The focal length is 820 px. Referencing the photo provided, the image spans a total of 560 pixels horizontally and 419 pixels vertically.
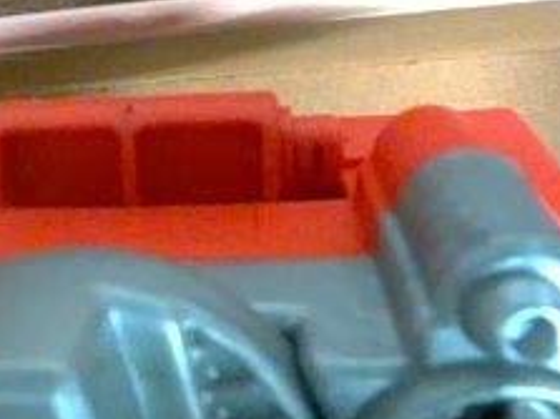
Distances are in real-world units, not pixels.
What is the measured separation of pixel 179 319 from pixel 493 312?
0.070ft

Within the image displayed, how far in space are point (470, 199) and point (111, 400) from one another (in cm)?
3.0

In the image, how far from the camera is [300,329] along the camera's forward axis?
62 millimetres

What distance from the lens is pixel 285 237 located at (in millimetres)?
74

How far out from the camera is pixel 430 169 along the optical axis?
6.9cm

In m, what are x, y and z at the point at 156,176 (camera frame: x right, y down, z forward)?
(-0.014, -0.004, 0.090)

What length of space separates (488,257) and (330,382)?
0.046 ft

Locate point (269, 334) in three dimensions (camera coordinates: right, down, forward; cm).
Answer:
(-0.1, 0.9, 6.1)

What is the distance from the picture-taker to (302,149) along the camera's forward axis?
9.4cm

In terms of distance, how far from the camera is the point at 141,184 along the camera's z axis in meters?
0.090

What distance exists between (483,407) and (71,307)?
31 mm

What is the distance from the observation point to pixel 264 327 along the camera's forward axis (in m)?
0.061

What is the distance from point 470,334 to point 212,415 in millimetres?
19

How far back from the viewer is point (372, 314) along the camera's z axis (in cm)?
6.4

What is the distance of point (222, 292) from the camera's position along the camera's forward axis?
0.201 feet

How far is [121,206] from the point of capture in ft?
0.292

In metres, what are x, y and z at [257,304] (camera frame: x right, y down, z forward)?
(-0.002, 0.007, 0.064)
